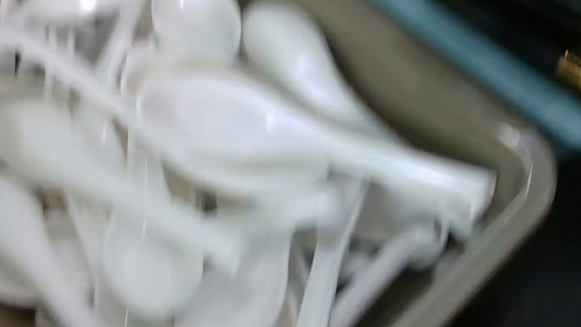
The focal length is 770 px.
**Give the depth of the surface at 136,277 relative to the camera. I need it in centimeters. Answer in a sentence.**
The surface at 136,277 has a depth from the camera of 32.7 cm.

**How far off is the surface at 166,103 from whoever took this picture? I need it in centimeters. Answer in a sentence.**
The surface at 166,103 is at a depth of 36.2 cm.

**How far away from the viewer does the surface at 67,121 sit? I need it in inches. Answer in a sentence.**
The surface at 67,121 is at a depth of 13.7 in.

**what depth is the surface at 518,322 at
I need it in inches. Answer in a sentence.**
Along the camera's viewing axis, the surface at 518,322 is 14.6 in out.

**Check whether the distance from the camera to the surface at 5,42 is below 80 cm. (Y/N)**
Y

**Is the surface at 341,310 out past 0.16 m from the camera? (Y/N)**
Y

